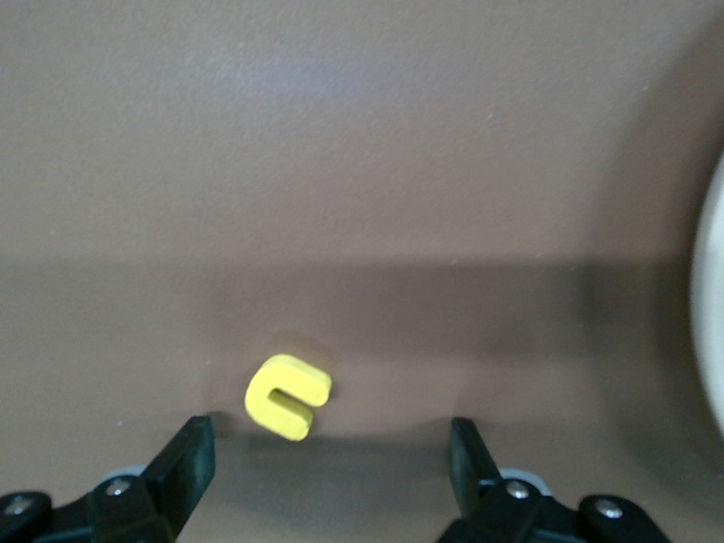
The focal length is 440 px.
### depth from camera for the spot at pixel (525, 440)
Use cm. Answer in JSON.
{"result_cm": 14.6}

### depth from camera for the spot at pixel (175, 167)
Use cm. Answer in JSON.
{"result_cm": 13.5}

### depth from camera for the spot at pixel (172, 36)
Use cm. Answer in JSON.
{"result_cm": 12.8}

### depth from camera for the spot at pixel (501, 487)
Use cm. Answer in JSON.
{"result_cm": 10.8}

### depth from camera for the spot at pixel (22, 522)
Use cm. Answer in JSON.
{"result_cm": 9.5}

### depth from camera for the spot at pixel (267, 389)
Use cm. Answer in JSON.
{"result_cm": 14.0}

